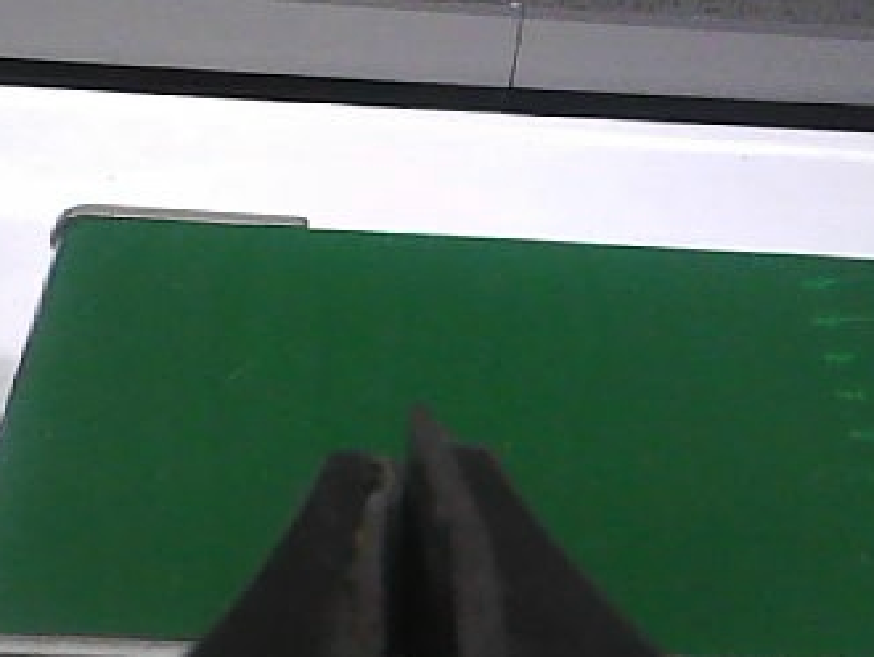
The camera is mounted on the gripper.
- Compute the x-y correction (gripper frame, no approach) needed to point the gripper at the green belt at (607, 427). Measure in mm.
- Shift 62 mm to the right and 104 mm down.
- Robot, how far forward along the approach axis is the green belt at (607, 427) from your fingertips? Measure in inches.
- About 8.8 in, forward only.
